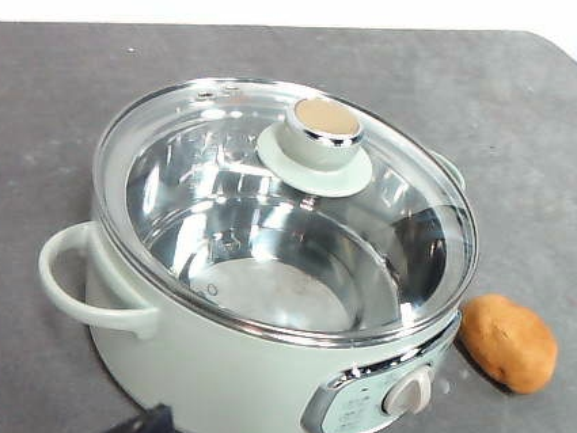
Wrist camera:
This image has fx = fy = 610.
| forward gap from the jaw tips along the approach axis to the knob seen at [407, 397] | 0.213 meters |
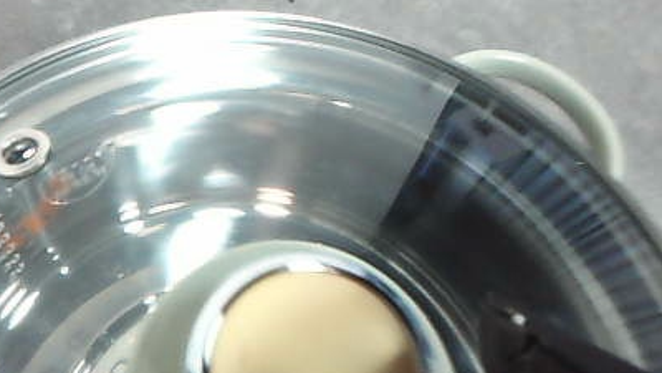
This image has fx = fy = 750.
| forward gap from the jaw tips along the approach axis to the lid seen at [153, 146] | 0.111 meters |
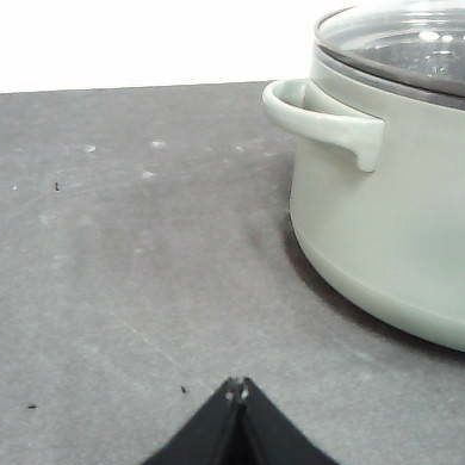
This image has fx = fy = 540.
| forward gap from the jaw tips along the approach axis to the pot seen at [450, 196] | 0.114 meters |
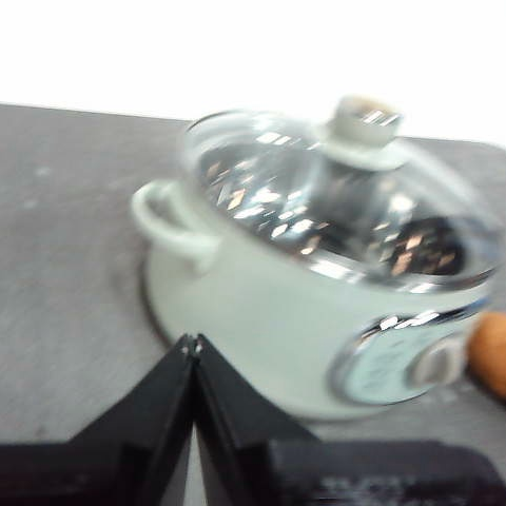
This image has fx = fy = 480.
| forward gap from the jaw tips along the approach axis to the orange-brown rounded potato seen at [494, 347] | 0.234 meters |
